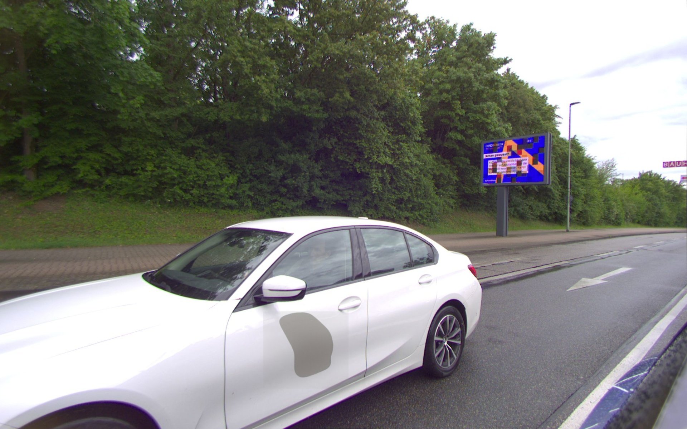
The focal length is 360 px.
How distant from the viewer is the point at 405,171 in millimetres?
19452

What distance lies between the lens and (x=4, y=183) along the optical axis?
1295 cm

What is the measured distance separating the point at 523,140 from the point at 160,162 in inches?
753

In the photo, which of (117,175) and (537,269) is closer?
(537,269)

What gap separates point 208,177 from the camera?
51.6 feet

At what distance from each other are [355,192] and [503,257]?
9.34 m

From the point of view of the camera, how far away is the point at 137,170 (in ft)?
54.2

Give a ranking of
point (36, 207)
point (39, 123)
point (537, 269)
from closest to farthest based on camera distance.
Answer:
point (537, 269), point (36, 207), point (39, 123)

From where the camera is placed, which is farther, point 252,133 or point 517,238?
point 517,238

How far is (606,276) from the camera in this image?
28.9ft

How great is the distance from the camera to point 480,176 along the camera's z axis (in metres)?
27.4

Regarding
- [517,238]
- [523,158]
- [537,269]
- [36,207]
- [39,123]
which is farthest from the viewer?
[523,158]

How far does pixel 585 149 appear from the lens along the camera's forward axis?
130ft

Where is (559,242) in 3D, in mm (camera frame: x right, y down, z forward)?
(11695, 1628, 18849)

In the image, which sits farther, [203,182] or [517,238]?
[517,238]

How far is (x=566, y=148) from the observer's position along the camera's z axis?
1398 inches

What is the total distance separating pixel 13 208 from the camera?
12.8 meters

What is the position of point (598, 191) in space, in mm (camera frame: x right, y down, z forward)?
(32704, -2354, 44753)

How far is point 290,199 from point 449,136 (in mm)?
16065

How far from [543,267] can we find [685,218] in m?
96.3

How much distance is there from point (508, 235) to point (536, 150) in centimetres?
496

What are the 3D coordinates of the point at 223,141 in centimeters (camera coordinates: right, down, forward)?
(-586, -341, 1808)

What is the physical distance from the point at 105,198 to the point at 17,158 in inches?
119
